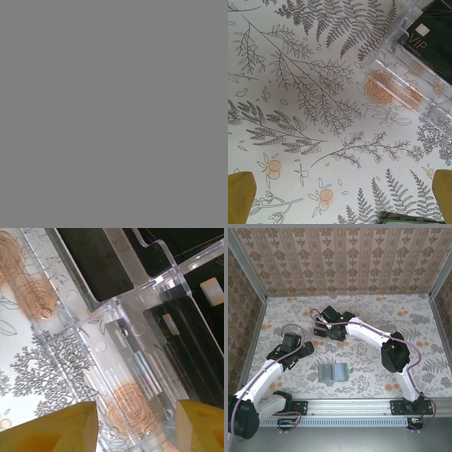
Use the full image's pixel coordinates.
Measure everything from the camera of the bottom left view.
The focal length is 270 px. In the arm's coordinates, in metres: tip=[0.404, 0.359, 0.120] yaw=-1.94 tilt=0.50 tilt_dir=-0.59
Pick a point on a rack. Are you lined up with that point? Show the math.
Rack: at (70, 312)
Spot straight below the gripper: (119, 367)
Error right in the picture ≈ -0.034 m
Error up in the picture ≈ 0.041 m
Picture right, in the arm's axes = (cos(yaw), sin(yaw)) = (cos(-1.94), sin(-1.94)) = (-0.361, -0.933)
Picture up, in the arm's axes = (-sin(yaw), cos(yaw)) = (0.933, -0.361)
Move = error right · picture right + error up · picture up = -0.034 · (-0.361, -0.933) + 0.041 · (0.933, -0.361) = (0.051, 0.017) m
New position = tip + move = (0.404, 0.359) + (0.051, 0.017) = (0.455, 0.376) m
Distance to move = √(0.051² + 0.017²) = 0.054 m
Lined up (within 0.02 m)? 0.054 ≥ 0.02, so no
